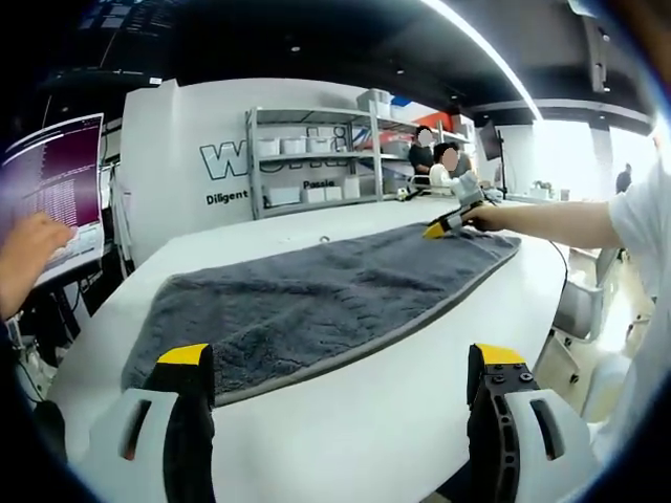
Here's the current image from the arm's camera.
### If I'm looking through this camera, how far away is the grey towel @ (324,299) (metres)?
Approximately 0.249 m.

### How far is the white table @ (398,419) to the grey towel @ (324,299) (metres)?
Approximately 0.161 m.

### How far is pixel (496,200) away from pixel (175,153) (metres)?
Approximately 3.324 m.

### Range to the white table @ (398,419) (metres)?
Approximately 0.107 m.

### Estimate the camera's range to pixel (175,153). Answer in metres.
Approximately 1.950 m.

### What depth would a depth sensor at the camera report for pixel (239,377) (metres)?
Approximately 0.139 m.

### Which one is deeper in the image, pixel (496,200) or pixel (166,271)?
Pixel (496,200).

